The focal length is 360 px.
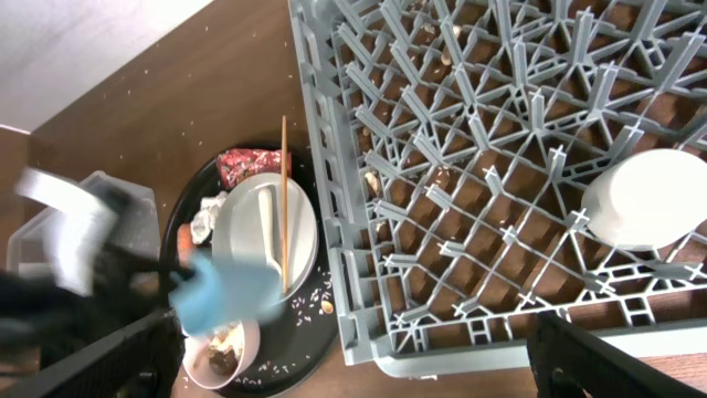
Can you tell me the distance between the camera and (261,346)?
49.2 cm

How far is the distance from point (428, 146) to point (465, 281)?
15.1 centimetres

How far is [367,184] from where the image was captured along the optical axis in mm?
456

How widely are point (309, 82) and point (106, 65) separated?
0.64 m

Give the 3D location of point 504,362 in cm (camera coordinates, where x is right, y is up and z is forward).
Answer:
(14.6, -15.6, 33.8)

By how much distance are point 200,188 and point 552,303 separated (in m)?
0.53

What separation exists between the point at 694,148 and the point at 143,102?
0.86 m

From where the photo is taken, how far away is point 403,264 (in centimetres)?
39.9

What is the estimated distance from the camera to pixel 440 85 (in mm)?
416

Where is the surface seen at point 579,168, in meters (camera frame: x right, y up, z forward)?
(0.223, 0.029, 0.347)

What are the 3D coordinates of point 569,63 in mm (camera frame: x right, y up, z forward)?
(225, 138, 365)

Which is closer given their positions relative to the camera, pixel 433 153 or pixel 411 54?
pixel 433 153

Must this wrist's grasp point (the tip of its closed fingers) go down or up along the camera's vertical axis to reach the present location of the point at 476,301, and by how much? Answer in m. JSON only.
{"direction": "down", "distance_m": 0.072}

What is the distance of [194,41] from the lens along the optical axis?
2.279 feet

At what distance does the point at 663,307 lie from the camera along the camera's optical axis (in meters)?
0.30

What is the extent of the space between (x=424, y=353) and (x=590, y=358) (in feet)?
1.10

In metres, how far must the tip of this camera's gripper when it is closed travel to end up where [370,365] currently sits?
0.36

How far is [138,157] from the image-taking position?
71.5cm

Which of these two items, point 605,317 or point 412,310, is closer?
point 605,317

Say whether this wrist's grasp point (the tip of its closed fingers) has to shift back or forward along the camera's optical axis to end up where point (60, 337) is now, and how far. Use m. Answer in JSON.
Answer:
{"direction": "forward", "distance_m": 0.155}

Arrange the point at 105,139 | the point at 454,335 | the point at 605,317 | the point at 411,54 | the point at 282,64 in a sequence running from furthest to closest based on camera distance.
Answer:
the point at 105,139 → the point at 282,64 → the point at 411,54 → the point at 454,335 → the point at 605,317

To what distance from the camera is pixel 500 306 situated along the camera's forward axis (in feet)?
1.19

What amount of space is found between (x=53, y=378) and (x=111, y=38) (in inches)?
34.82

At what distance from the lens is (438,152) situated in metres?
0.39

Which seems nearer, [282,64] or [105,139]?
[282,64]

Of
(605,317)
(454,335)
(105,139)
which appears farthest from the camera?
(105,139)

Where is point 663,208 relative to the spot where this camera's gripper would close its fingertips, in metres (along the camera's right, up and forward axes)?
(0.213, 0.028, 0.146)
